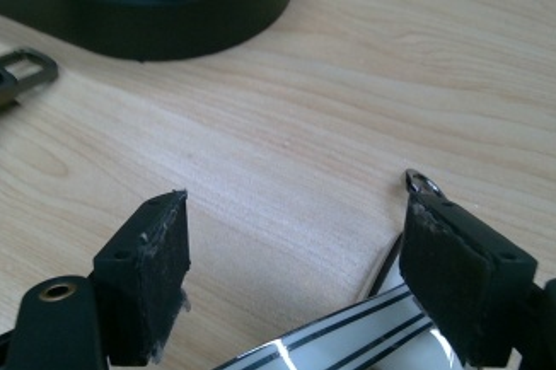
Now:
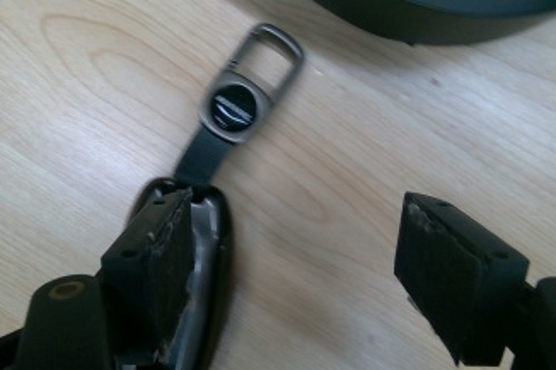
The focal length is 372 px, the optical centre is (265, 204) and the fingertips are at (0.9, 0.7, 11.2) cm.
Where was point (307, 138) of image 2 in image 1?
[57, 118]
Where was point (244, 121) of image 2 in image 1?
out of view
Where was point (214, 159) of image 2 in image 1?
out of view
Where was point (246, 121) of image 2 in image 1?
out of view
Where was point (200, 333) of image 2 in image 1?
out of view
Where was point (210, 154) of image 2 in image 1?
out of view
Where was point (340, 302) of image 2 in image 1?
[72, 248]
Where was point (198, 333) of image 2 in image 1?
out of view
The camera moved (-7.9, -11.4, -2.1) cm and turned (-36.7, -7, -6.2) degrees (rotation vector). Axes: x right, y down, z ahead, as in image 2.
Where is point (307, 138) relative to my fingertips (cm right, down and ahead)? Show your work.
Same point in image 1: (57, 118)
Lens distortion: small
Corrected for the turn = (57, 118) rotated by (36.7, 7, 6.2) degrees = (58, -247)
Disparity in y = -247 - 138 = -385 px
Pixels from centre = -247 - 204 = -451 px
Depth = (focal length · move down - pixels from centre · move ahead) / disparity = (372 · (-11.4) - (-451) · (-2.1)) / (-385) = (-4240.8 - 947.1) / (-385) = -5187.9 / (-385) = 13.5 cm
Right of the camera = (x - centre x) · depth / focal length = (307 - 265) · 13.5 / 372 = 1.5 cm
Down from the camera = (y - centre y) · depth / focal length = (138 - 204) · 13.5 / 372 = -2.4 cm
Offset = (right, down, depth) - fingertips = (1.5, -2.4, 13.5) - (0.9, 0.7, 11.2) = (0.6, -3.1, 2.3) cm
Between the fingers? no
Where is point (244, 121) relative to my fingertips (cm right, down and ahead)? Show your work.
Same point in image 1: out of view, so can't triangulate
Depth ≈ 11.9 cm
Right of the camera = (x - centre x) · depth / focal length = (244 - 265) · 11.9 / 372 = -0.7 cm
Down from the camera = (y - centre y) · depth / focal length = (121 - 204) · 11.9 / 372 = -2.7 cm
Offset = (right, down, depth) - fingertips = (-0.7, -2.7, 11.9) - (0.9, 0.7, 11.2) = (-1.6, -3.4, 0.7) cm
Between the fingers? no
